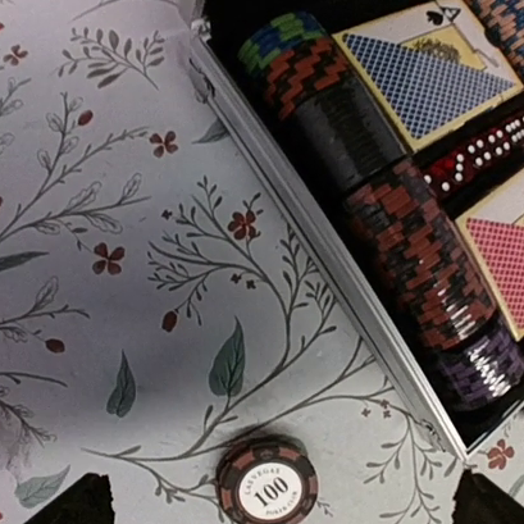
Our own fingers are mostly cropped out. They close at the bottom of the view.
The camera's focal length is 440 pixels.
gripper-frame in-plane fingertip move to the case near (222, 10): left by 2.3 cm / up by 11.8 cm
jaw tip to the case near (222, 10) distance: 16.3 cm
